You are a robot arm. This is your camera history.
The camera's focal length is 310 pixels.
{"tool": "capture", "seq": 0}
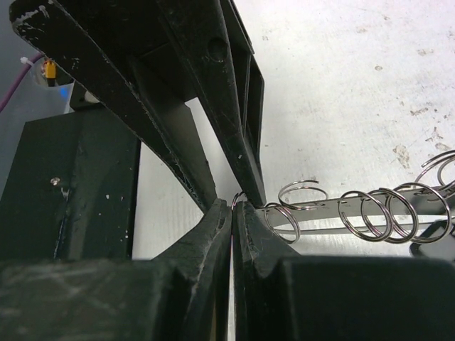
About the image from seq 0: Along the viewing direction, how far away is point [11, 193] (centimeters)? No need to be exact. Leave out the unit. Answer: 30
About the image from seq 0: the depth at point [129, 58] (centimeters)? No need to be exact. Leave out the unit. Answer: 13
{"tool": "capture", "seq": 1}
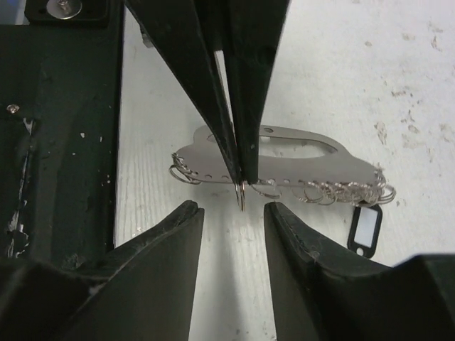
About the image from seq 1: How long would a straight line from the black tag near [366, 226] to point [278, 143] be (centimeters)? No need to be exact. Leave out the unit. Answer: 10
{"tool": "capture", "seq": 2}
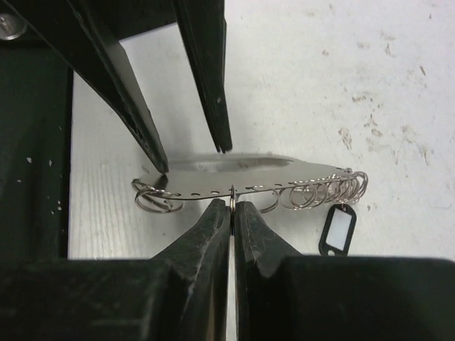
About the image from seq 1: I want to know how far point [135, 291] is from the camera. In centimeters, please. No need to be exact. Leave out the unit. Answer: 6
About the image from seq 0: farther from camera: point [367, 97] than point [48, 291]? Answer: yes
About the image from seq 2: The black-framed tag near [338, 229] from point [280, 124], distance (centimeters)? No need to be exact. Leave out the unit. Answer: 10
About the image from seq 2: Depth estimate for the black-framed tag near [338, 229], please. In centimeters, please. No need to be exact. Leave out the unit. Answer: 23
